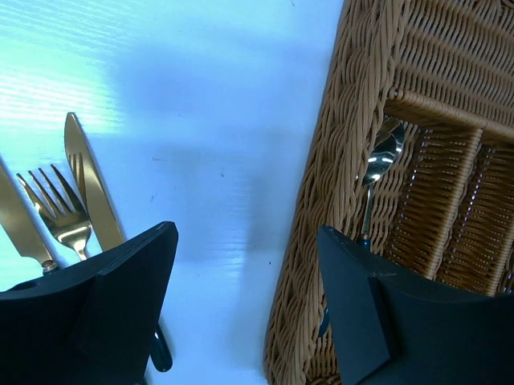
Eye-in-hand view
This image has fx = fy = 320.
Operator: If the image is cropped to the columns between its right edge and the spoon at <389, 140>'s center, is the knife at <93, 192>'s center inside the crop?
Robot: no
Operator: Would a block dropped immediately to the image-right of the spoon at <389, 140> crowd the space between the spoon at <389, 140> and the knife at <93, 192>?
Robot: no
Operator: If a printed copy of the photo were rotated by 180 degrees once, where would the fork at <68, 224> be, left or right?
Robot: right
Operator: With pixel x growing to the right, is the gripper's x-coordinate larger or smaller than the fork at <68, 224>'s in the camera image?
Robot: larger
